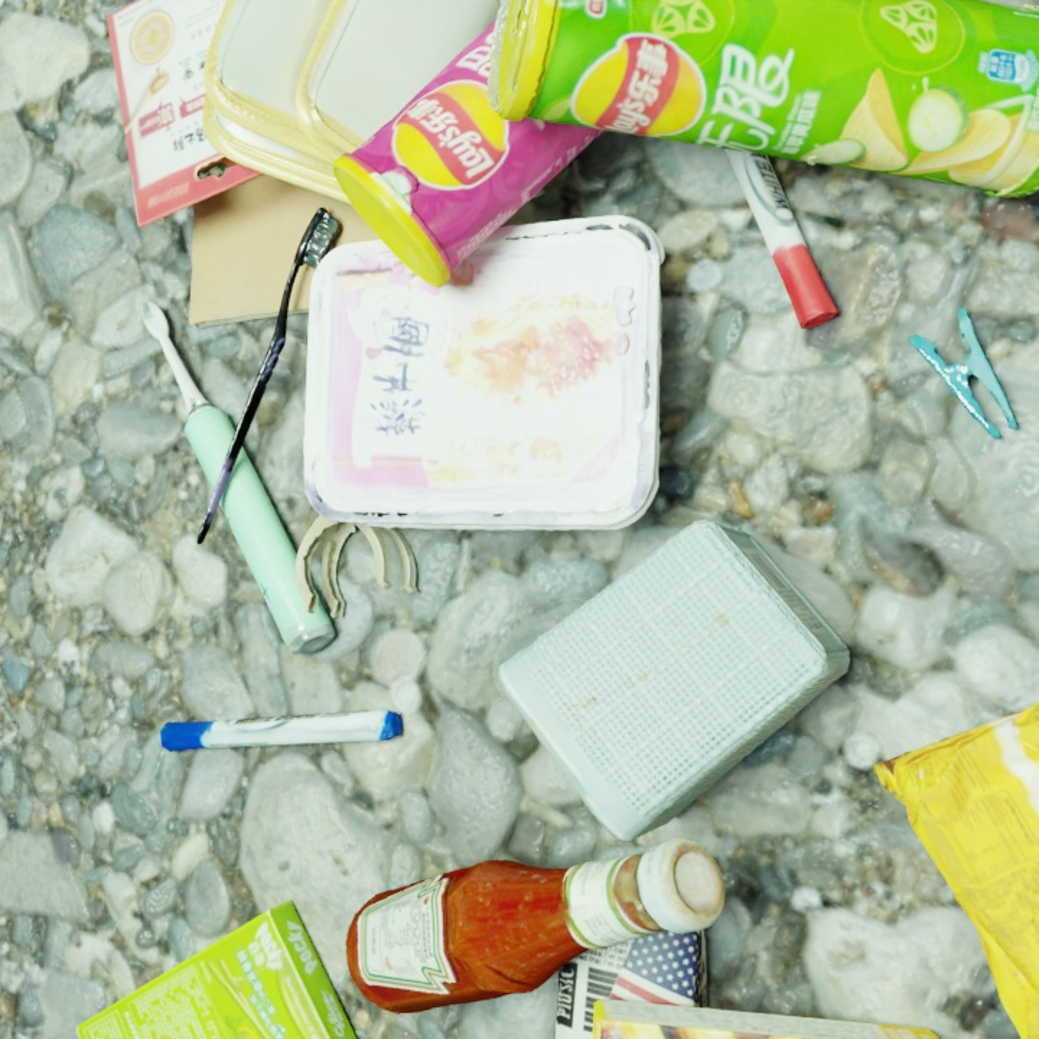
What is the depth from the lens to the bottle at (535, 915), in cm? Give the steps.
Edges: (346, 956), (723, 887)
True span across the line of sight ≈ 16.5 cm
Apparent span = √((723 − 346)² + (956 − 887)²) = 383 px
Focal length ≈ 1320 px
Depth = focal length × true span / apparent span = 1320 × 16.5 / 383 = 56.9 cm
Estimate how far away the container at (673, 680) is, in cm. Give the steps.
Edges: (561, 767), (798, 589)
True span across the line of sight ≈ 12.6 cm
Apparent span = √((798 − 561)² + (767 − 589)²) = 296 px
Depth = focal length × true span / apparent span = 1320 × 12.6 / 296 = 56.2 cm
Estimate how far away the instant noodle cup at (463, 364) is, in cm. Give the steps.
Edges: (304, 373), (661, 373)
True span across the line of sight ≈ 16.8 cm
Apparent span = 661 − 304 = 357 px
Depth = focal length × true span / apparent span = 1320 × 16.8 / 357 = 62.1 cm
